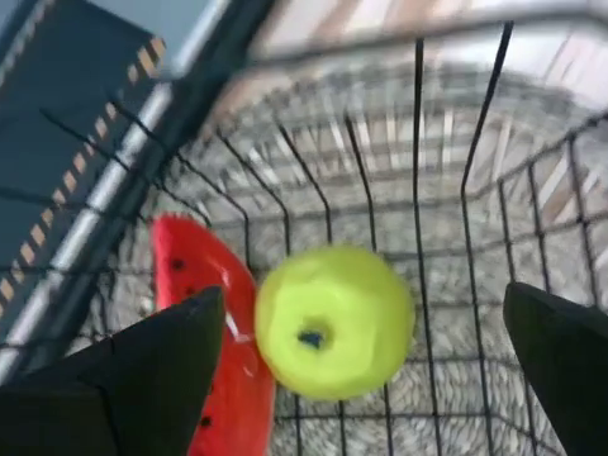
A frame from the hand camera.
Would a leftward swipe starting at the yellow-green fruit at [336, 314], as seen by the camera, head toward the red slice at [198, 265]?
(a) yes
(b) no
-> a
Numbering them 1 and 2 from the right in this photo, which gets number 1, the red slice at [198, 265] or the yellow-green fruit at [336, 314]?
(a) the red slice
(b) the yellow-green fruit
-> b
